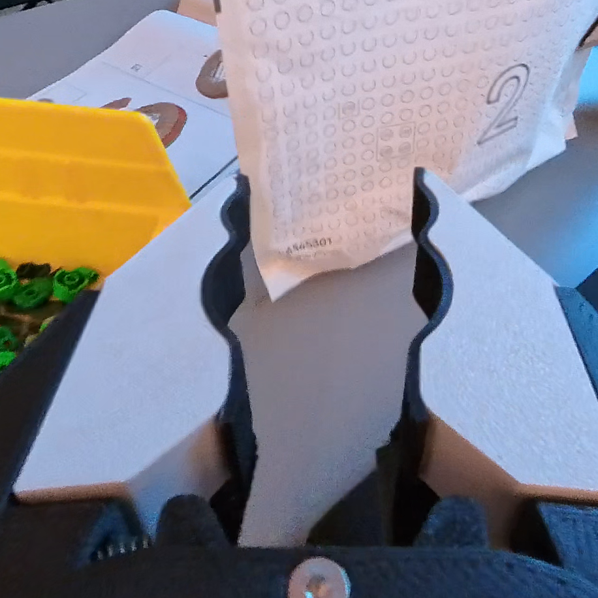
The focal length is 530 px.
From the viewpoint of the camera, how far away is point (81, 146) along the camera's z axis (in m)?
0.23

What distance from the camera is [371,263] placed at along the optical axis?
0.983 ft

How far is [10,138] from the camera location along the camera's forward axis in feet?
0.77

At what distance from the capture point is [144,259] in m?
0.10

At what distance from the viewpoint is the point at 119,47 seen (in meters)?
0.42

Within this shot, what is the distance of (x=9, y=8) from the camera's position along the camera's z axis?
18.91 inches

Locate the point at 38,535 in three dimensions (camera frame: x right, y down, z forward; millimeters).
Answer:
(-29, 25, 65)

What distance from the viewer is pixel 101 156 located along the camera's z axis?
0.23 m

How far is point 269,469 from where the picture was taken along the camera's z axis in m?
0.24

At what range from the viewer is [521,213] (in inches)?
12.61
